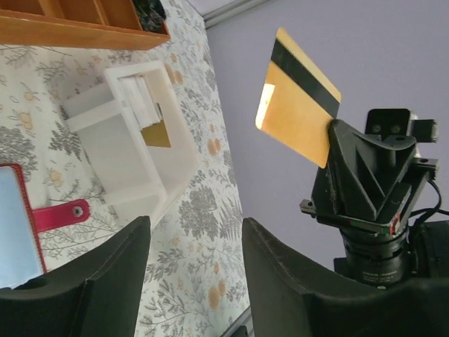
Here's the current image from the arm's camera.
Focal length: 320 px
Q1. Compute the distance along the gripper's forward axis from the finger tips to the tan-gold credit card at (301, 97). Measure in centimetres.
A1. 7.5

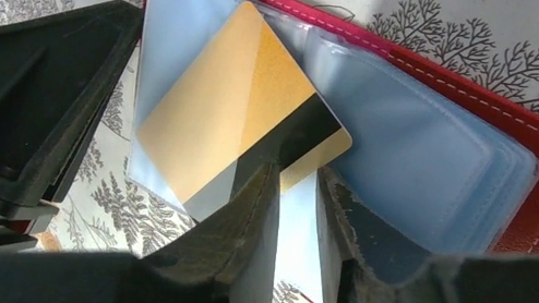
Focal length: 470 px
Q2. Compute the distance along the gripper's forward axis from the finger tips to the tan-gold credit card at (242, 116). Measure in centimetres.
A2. 2.0

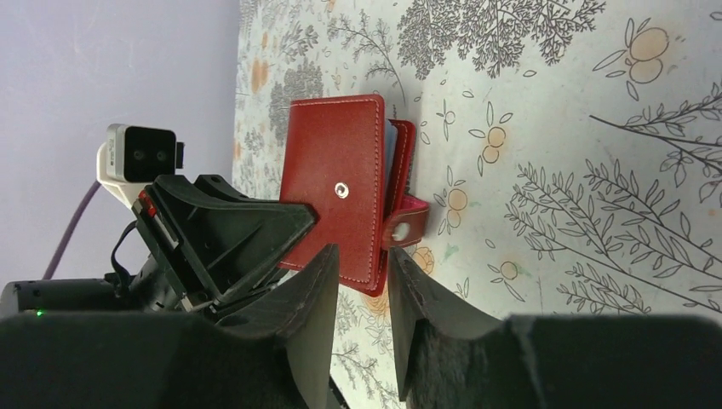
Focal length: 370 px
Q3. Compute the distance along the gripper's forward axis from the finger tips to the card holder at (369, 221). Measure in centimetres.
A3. 3.9

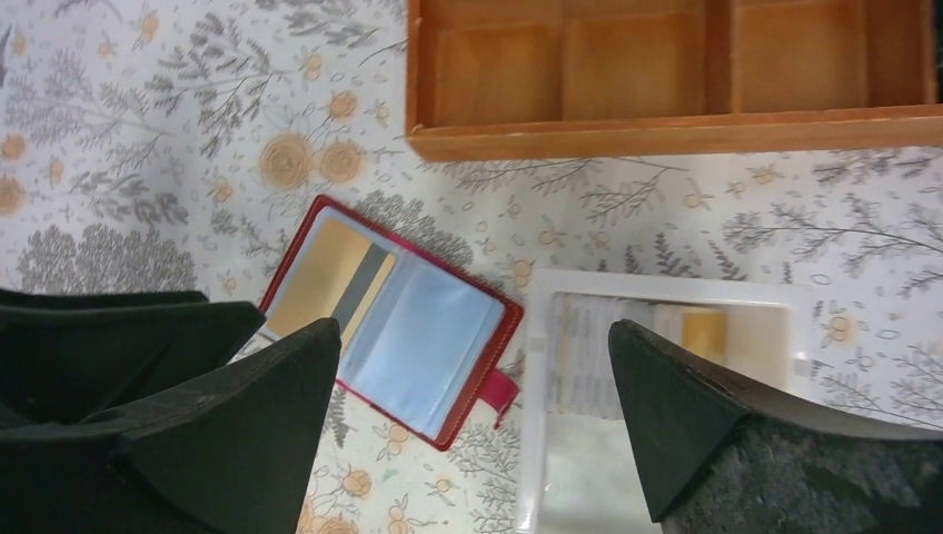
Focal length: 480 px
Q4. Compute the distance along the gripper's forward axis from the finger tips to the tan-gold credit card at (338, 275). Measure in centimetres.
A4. 11.5

